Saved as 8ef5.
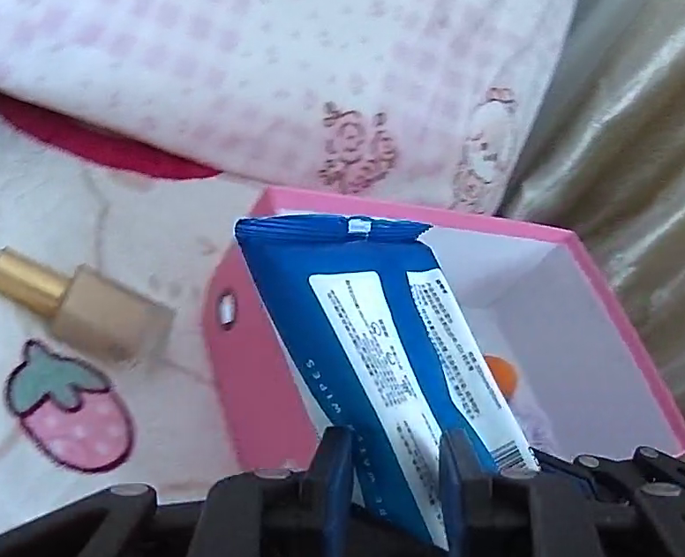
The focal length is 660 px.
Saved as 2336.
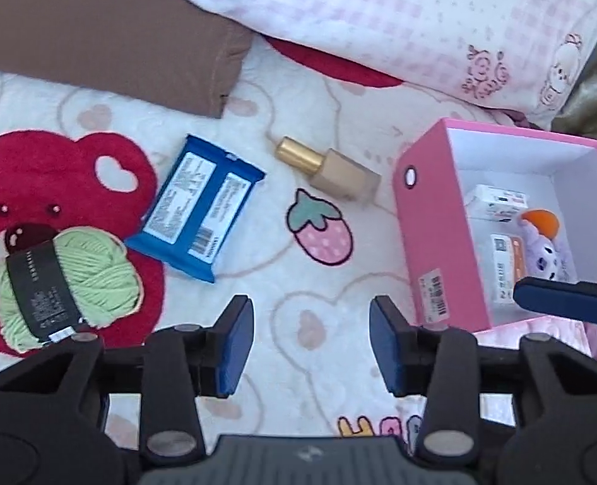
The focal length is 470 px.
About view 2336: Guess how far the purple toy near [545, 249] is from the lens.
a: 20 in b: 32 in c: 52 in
a

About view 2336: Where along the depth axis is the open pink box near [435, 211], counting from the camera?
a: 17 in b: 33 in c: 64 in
a

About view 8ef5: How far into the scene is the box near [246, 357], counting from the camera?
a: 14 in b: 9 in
a

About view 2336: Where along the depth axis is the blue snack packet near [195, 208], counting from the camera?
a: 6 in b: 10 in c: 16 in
c

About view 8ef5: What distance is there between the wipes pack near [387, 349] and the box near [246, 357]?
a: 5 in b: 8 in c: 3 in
b

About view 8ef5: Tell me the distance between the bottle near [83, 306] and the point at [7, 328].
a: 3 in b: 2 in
b

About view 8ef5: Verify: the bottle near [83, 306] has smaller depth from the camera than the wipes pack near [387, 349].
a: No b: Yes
a

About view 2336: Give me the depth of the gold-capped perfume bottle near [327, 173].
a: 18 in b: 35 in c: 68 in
a

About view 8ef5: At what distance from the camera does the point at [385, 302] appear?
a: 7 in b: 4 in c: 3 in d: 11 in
a

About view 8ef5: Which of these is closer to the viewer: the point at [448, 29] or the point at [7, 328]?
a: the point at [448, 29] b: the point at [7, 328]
b

